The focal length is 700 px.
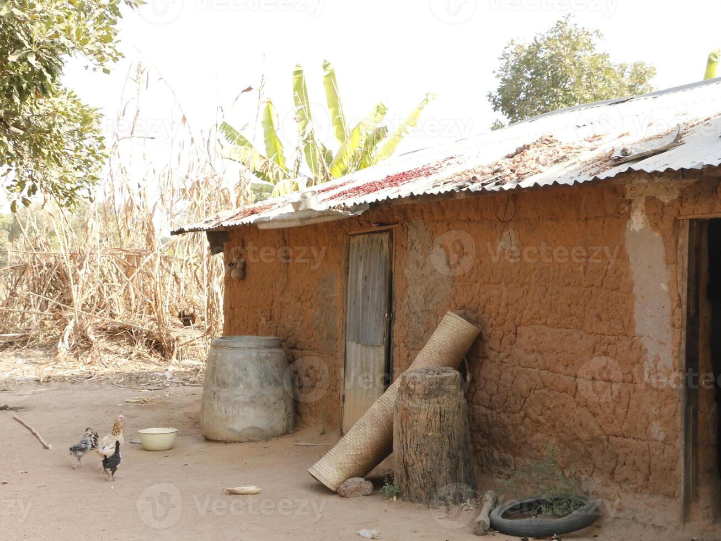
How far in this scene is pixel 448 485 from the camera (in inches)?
197

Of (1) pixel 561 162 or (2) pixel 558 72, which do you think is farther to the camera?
(2) pixel 558 72

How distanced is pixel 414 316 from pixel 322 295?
5.04 feet

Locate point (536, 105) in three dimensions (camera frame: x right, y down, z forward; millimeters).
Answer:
(4448, -4165, 17703)

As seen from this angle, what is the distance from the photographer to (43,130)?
6.51 metres

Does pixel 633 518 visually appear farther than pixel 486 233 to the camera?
No

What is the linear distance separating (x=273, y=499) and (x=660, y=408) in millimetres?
2895

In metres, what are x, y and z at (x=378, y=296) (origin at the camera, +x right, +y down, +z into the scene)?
(0.17, 0.25, 6.67)

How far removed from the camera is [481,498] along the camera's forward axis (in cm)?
513

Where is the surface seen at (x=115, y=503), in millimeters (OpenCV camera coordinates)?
(-1882, 1787, 5301)

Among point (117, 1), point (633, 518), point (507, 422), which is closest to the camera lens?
point (633, 518)

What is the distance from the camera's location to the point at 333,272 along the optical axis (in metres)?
7.34

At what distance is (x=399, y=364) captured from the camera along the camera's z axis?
20.7ft

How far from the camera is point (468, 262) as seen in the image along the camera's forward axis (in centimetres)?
569

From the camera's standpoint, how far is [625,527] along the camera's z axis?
14.5 ft

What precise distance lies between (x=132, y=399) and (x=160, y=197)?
427cm

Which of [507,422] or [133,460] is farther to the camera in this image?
[133,460]

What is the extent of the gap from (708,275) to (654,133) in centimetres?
121

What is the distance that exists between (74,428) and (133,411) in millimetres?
1104

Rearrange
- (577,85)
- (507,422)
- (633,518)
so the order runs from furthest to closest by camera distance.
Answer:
1. (577,85)
2. (507,422)
3. (633,518)

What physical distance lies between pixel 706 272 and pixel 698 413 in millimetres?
882

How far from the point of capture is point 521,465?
5.15 m

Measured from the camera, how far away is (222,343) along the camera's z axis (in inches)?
287
